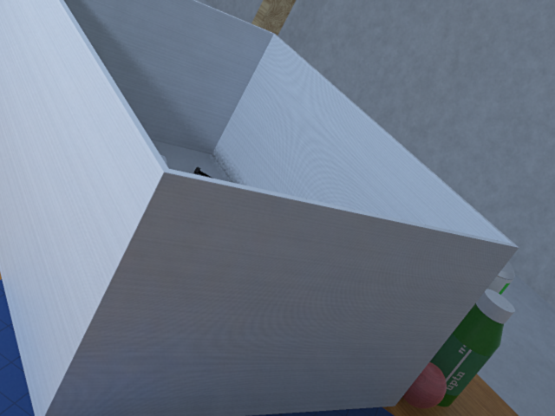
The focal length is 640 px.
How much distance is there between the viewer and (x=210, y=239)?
1.059 ft

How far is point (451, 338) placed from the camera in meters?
0.562

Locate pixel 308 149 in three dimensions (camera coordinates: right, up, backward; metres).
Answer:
(0.032, 0.060, -0.664)

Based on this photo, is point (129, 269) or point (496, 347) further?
point (496, 347)

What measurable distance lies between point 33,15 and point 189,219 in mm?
257

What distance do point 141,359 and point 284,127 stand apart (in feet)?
1.294

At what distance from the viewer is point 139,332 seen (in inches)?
13.36

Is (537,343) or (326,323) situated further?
(537,343)

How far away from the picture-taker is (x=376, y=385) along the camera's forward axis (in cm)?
50.0

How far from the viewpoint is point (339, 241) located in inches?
14.64

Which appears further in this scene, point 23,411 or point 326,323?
point 326,323

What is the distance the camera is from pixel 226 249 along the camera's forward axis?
33.2 centimetres

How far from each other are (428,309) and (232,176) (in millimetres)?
353

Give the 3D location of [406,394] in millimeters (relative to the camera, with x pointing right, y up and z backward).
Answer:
(109, -158, -544)

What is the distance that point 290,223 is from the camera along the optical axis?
1.125 feet

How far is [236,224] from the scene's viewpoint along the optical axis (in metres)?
0.325

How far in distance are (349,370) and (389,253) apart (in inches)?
4.40
